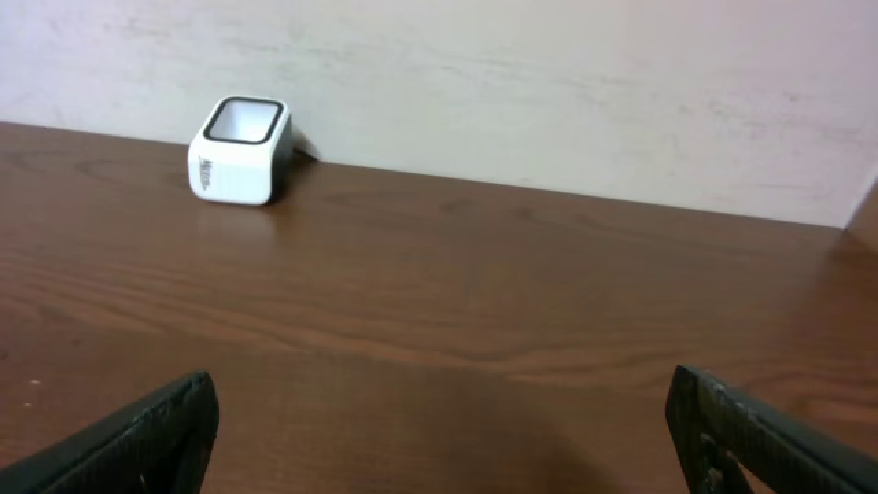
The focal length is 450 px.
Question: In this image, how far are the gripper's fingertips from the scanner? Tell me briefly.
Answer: approx 431 mm

